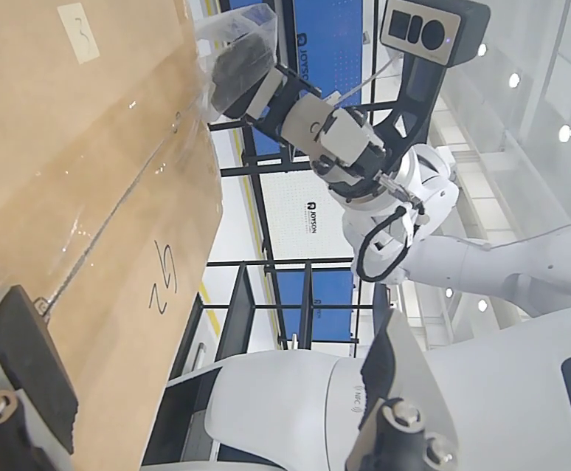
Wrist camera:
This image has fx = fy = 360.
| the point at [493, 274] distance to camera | 596 millimeters. |
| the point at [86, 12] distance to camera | 152 millimeters. |
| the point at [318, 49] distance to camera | 2843 millimeters. |
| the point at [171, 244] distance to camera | 230 millimeters. |
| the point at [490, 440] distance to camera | 376 millimeters. |
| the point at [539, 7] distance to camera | 4895 millimeters. |
